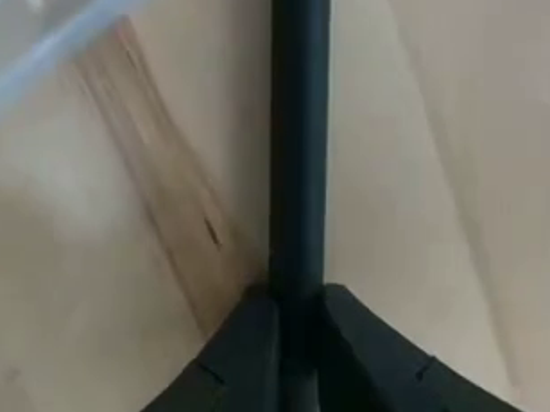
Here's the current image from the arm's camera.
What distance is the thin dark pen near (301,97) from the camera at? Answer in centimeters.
9.4 cm

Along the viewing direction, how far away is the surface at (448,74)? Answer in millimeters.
102 mm

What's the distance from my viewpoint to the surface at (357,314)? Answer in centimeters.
9.1 cm

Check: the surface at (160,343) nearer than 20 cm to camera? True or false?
true

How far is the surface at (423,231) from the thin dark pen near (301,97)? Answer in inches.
1.3 in

